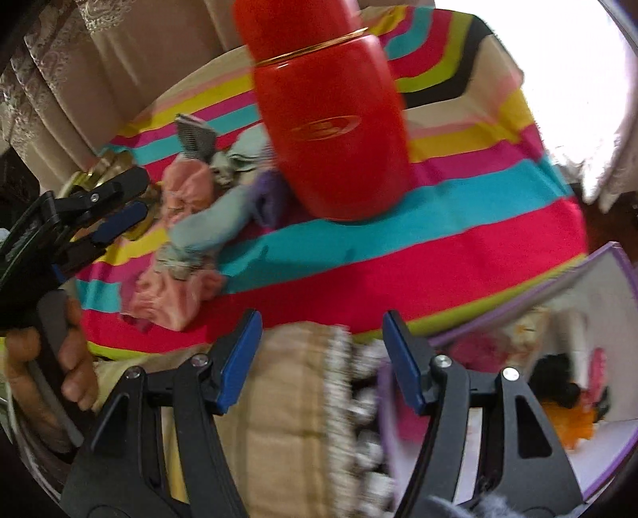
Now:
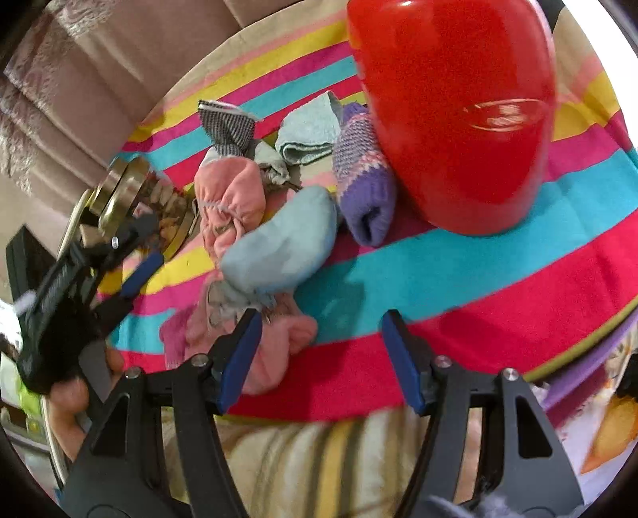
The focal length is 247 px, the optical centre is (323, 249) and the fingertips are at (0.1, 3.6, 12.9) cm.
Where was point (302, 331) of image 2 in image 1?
[213, 280]
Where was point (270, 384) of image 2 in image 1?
[185, 320]
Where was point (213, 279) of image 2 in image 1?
[164, 246]
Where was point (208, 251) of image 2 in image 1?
[165, 227]
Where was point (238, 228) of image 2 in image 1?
[188, 211]
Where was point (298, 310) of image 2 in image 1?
[215, 268]
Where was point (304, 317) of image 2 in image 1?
[218, 271]
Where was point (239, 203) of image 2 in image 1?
[191, 193]
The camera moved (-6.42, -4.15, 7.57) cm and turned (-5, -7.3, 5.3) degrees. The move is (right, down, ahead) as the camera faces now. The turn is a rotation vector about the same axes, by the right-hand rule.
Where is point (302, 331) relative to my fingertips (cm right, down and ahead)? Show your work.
Match in image 1: (213, 280)
Lens distortion: small
Without the rotation = (213, 280) rotated by (5, 7.3, -5.3) degrees = (252, 265)
Shift in y = 265 − 331 = -66 px
Pixels from centre = 265 − 249 = 16 px
Depth = (focal length × move down − pixels from centre × move ahead) ÷ shift = (247 × (-4.15) − 16 × 7.57) ÷ (-66) = (-1025.05 − 121.12) ÷ (-66) = -1146.17 ÷ (-66) = 17.4 cm
Right of the camera ≈ -1.5 cm
Down from the camera ≈ 6.0 cm
Offset = (right, down, depth) − fingertips = (-1.5, 6.0, 17.4) − (0.1, 3.6, 12.9) = (-1.6, 2.4, 4.5) cm
Would the fingertips close on that exact spot? no
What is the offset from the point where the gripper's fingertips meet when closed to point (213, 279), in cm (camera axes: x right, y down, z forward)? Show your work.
Match in image 1: (164, 246)
Lens distortion: significant, but it mostly cancels in the depth
Without the rotation = (164, 246) rotated by (5, 7.3, -5.3) degrees = (204, 238)
Shift in y = 238 − 279 = -41 px
Pixels from centre = 238 − 249 = -11 px
Depth = (focal length × move down − pixels from centre × move ahead) ÷ shift = (247 × (-4.15) − (-11) × 7.57) ÷ (-41) = (-1025.05 − (-83.27)) ÷ (-41) = -941.78 ÷ (-41) = 23.0 cm
Right of the camera ≈ -11.1 cm
Down from the camera ≈ 3.0 cm
Offset = (right, down, depth) − fingertips = (-11.1, 3.0, 23.0) − (0.1, 3.6, 12.9) = (-11.2, -0.6, 10.1) cm
Would the fingertips close on that exact spot? no
